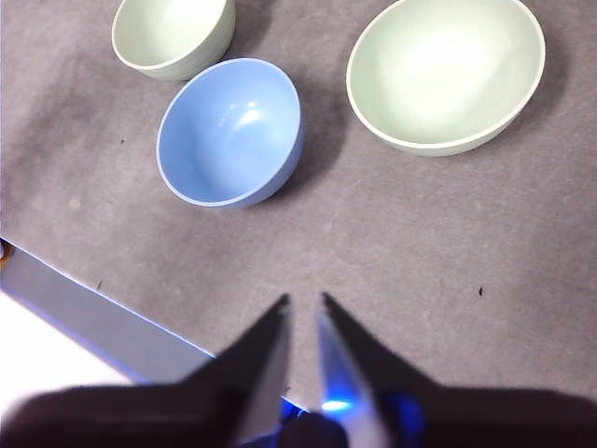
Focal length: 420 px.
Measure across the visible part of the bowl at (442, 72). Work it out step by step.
True size ≈ 13.4 cm
Edge pixels: (346, 77), (540, 77)
Apparent size = 540 - 346 = 194 px
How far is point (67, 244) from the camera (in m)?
0.452
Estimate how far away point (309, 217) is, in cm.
36.8
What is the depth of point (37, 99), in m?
0.544
